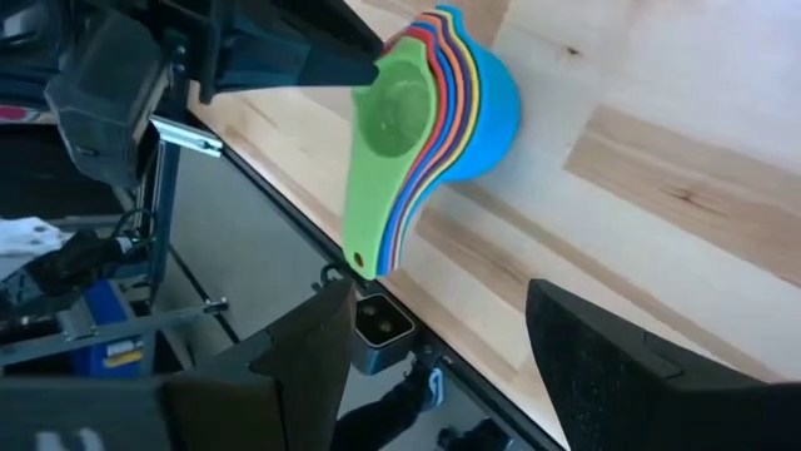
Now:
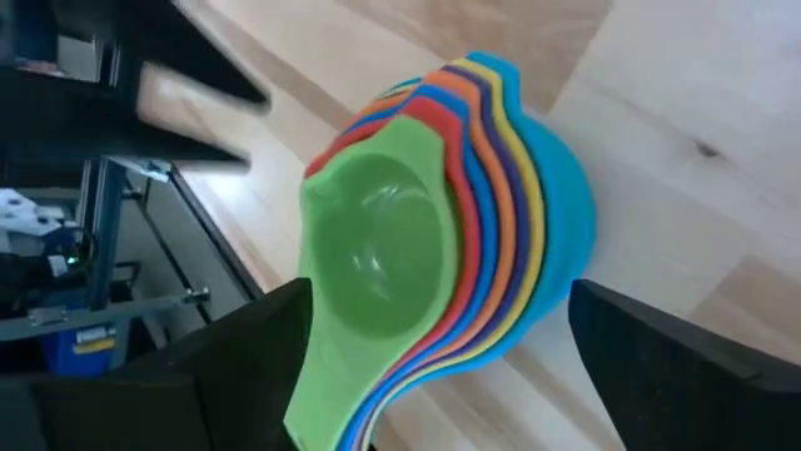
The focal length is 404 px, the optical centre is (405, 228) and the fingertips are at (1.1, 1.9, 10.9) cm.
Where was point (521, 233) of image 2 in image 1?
[467, 89]
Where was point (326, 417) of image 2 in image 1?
[372, 209]
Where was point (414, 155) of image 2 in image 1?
[412, 55]
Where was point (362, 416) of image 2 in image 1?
[397, 210]
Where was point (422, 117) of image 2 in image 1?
[414, 35]
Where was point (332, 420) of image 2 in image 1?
[377, 208]
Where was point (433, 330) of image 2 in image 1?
[427, 142]
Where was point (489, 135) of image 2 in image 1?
[448, 42]
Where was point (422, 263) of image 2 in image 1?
[418, 118]
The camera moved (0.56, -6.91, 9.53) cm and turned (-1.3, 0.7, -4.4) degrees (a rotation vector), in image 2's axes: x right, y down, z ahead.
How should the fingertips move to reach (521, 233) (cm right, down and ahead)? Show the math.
Same point in image 1: (467, 89)
Lens distortion: small
With the camera's turn undone = (467, 89) rotated by (1.3, -0.7, 4.4) degrees = (473, 84)
Parallax in y = 84 - 233 = -149 px
Pixels from centre = 84 - 228 = -144 px
Depth = (focal length · move down - pixels from centre · move ahead) / parallax = (404 · (-6.91) - (-144) · 9.53) / (-149) = (-2791.64 - (-1372.32)) / (-149) = -1419.32 / (-149) = 9.5 cm
Right of the camera = (x - centre x) · depth / focal length = (521 - 405) · 9.5 / 404 = 2.7 cm
Down from the camera = (y - centre y) · depth / focal length = (233 - 228) · 9.5 / 404 = 0.1 cm
Offset = (right, down, depth) - fingertips = (2.7, 0.1, 9.5) - (1.1, 1.9, 10.9) = (1.6, -1.8, -1.4) cm
Between the fingers? no
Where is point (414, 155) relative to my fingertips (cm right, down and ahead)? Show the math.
Same point in image 1: (412, 55)
Lens distortion: small
With the camera's turn undone = (412, 55) rotated by (1.3, -0.7, 4.4) degrees = (421, 45)
Parallax in y = 45 - 155 = -110 px
Pixels from centre = 45 - 228 = -183 px
Depth = (focal length · move down - pixels from centre · move ahead) / parallax = (404 · (-6.91) - (-183) · 9.53) / (-110) = (-2791.64 - (-1743.99)) / (-110) = -1047.65 / (-110) = 9.5 cm
Right of the camera = (x - centre x) · depth / focal length = (414 - 405) · 9.5 / 404 = 0.2 cm
Down from the camera = (y - centre y) · depth / focal length = (155 - 228) · 9.5 / 404 = -1.7 cm
Offset = (right, down, depth) - fingertips = (0.2, -1.7, 9.5) - (1.1, 1.9, 10.9) = (-0.9, -3.6, -1.4) cm
Between the fingers? no
